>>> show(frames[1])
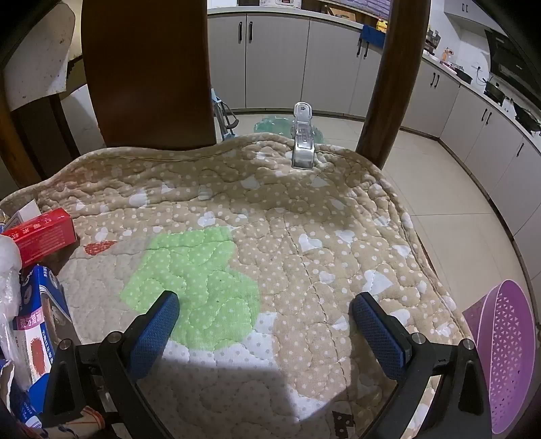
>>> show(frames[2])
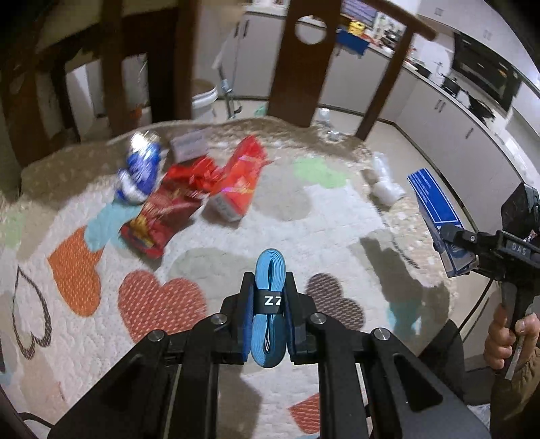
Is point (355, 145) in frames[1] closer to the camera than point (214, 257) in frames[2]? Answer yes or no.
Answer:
No
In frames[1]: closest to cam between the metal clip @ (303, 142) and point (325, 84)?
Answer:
The metal clip @ (303, 142)
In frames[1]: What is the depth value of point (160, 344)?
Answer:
3.1 in
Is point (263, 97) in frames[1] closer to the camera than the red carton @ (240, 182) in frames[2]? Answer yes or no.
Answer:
No
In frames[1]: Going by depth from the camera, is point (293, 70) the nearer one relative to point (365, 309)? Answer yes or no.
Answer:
No
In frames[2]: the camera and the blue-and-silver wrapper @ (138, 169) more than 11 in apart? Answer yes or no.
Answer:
No
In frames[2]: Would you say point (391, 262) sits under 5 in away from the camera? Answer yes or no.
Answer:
No
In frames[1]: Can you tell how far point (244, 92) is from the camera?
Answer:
42.1 in
